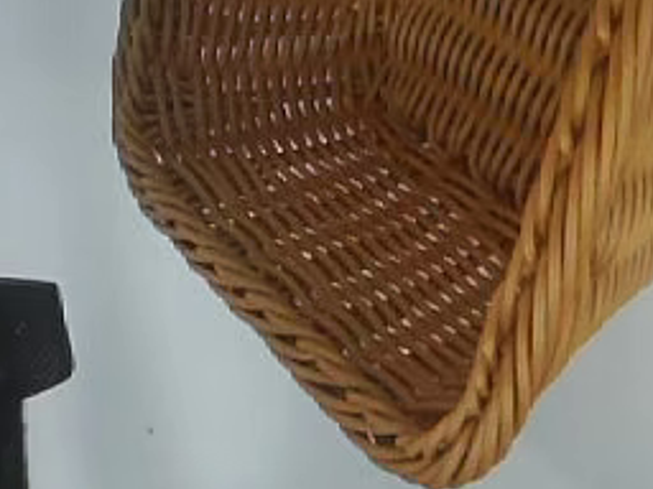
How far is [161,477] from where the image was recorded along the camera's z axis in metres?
0.535

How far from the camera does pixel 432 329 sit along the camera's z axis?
1.054ft

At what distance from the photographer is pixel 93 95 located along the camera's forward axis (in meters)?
0.560

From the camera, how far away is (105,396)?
56.6 cm

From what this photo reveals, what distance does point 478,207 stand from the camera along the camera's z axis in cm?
35.9

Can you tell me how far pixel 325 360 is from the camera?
1.010 ft

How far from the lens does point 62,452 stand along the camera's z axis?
59.7 centimetres

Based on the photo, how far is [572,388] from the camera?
35.3cm

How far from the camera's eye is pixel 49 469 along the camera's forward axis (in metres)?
0.606
